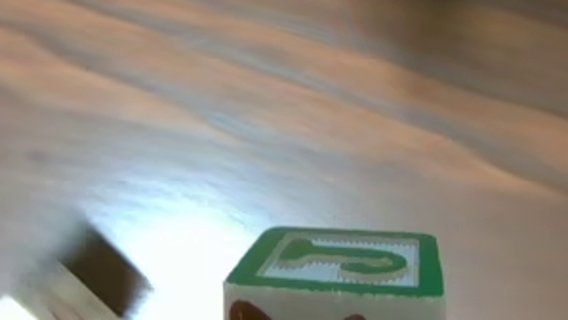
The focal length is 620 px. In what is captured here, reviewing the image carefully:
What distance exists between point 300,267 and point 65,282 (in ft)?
0.427

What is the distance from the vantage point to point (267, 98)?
0.185 meters

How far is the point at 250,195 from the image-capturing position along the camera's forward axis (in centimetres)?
19.1

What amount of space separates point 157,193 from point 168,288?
3.1 cm

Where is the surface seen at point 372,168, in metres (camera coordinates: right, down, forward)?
(0.027, 0.003, 0.185)

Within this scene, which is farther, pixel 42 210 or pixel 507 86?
pixel 42 210

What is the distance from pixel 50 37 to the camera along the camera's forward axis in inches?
7.42

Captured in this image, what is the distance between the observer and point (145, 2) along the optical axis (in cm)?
18.3

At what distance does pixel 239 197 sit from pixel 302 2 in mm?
61

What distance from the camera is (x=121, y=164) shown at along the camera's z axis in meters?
0.194

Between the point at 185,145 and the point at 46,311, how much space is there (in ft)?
0.201

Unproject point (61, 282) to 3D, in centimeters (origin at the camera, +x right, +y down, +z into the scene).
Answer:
(-6.8, 3.8, 19.4)

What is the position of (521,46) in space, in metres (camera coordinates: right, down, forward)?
(0.068, -0.033, 0.173)

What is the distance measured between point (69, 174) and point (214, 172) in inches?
1.79

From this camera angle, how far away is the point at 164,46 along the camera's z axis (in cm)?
18.5

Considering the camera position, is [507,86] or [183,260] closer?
[507,86]

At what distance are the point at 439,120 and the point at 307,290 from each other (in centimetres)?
11.3

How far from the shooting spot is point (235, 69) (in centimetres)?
18.4

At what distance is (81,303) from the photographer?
19.2cm

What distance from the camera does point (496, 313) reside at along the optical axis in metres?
0.189
